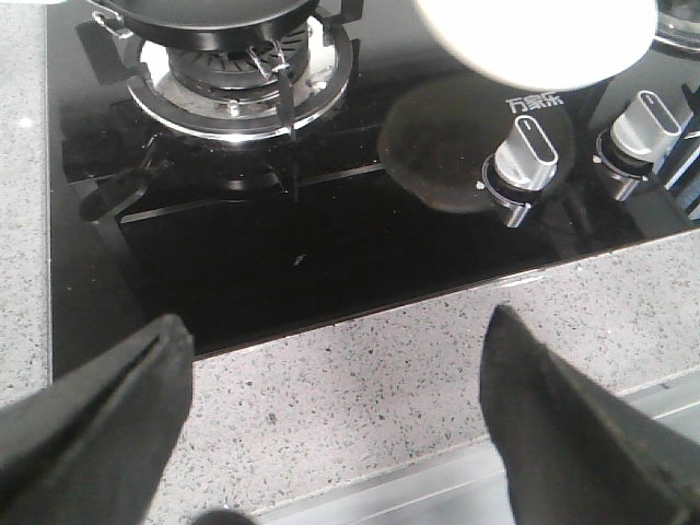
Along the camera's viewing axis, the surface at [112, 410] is 7.8 cm out.
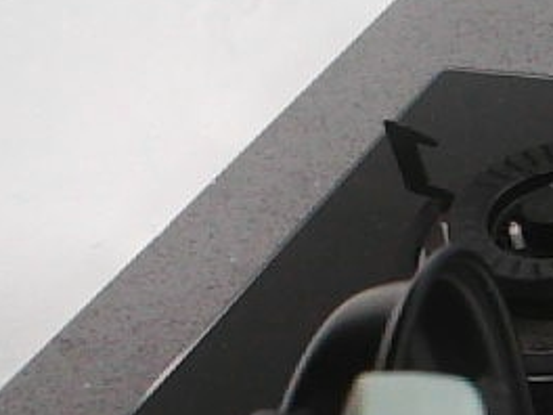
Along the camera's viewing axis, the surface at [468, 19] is 78.8 cm out.
